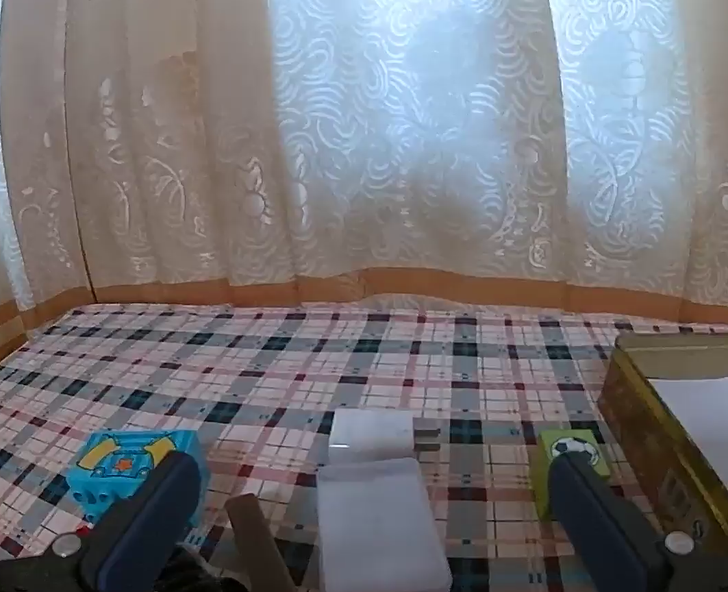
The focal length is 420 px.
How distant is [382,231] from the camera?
0.43 m

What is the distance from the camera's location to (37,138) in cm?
39.8

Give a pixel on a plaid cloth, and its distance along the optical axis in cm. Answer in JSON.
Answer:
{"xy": [261, 360], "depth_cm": 34.9}

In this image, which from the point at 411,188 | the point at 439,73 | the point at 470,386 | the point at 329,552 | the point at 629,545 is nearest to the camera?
the point at 629,545

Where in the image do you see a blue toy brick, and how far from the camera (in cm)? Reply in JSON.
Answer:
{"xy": [128, 466], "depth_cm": 15.9}

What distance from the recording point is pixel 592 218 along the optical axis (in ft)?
1.21

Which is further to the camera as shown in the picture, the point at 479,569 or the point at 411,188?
the point at 411,188

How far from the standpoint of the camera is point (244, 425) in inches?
10.42

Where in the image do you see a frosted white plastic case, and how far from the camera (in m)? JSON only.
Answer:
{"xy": [378, 532], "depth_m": 0.160}

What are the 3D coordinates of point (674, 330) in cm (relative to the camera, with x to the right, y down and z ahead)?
(33.2, 2.9, 35.9)

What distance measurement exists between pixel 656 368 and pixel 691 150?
0.23 metres

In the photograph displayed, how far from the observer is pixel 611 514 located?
0.07 metres

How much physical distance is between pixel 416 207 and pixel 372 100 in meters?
0.12

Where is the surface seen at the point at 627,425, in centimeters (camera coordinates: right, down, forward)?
(16.6, 7.8, 21.6)

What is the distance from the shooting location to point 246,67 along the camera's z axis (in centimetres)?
34.8

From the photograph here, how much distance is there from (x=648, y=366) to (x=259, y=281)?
1.259ft

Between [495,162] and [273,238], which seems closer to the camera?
[495,162]

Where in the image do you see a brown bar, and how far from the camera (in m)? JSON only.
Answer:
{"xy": [275, 586], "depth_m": 0.130}

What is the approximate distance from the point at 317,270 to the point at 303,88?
0.18 m

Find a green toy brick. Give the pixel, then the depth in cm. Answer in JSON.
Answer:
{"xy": [538, 477], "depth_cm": 19.5}

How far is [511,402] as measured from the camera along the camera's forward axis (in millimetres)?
278

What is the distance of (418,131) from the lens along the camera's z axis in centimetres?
39.2
